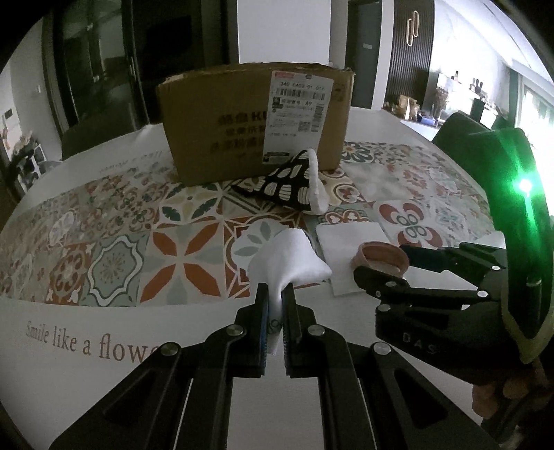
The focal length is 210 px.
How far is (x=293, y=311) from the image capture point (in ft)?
0.30

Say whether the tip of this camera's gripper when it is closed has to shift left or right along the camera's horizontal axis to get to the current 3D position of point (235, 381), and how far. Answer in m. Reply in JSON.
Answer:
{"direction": "left", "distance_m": 0.029}

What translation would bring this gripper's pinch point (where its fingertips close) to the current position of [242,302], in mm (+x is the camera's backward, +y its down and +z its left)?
(-43, 22, 27)

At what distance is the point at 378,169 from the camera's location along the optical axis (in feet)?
1.05

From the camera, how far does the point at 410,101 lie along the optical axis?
5.430ft

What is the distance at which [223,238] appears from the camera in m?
0.22

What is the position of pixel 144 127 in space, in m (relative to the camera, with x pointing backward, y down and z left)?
(-0.529, -0.350, 0.420)

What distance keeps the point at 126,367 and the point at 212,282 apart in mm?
119

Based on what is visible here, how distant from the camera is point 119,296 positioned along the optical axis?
16.9 cm

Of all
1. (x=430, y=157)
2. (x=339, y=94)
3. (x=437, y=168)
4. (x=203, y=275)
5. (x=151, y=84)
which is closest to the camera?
(x=203, y=275)

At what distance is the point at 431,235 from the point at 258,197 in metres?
0.23

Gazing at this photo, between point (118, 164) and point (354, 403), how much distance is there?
533mm

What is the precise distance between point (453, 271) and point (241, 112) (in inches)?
10.48

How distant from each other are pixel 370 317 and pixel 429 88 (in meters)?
3.24

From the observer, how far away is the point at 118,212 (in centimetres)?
25.4

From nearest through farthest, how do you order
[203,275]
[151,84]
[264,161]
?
[203,275] < [264,161] < [151,84]

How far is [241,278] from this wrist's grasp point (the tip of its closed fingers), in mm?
65

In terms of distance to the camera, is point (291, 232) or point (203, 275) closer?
point (291, 232)

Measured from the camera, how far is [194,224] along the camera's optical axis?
0.768 ft

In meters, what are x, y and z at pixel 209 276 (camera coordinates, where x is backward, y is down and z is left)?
(-0.189, 0.038, 0.061)

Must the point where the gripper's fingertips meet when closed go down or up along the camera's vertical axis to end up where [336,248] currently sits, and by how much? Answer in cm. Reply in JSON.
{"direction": "up", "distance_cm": 2.2}

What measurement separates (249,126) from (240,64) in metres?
0.16

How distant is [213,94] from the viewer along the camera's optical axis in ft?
0.62

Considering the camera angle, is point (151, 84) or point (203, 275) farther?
point (151, 84)

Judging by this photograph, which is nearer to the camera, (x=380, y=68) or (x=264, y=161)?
(x=264, y=161)

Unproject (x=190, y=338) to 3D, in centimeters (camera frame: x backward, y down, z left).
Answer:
(-15.0, 8.4, 6.8)

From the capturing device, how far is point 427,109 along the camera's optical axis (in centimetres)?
195.2
